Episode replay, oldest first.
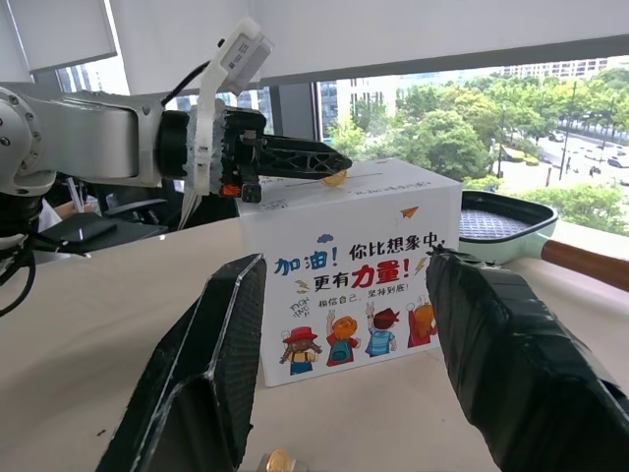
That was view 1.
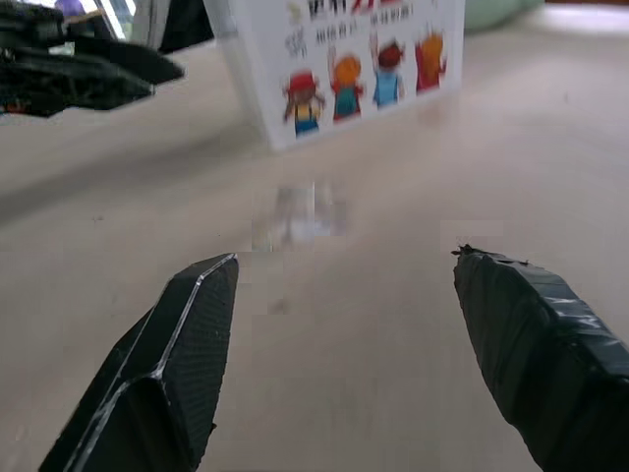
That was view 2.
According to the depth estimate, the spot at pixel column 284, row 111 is 28.5 cm from the camera.
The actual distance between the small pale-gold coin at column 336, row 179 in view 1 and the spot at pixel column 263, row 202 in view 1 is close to 6.3 cm.
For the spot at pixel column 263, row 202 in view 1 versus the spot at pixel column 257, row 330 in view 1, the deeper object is the spot at pixel column 263, row 202 in view 1.
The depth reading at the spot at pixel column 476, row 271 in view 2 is 9.1 cm.
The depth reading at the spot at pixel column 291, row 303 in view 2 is 18.7 cm.
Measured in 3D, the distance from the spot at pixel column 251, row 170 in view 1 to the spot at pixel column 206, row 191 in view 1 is 3.5 cm.
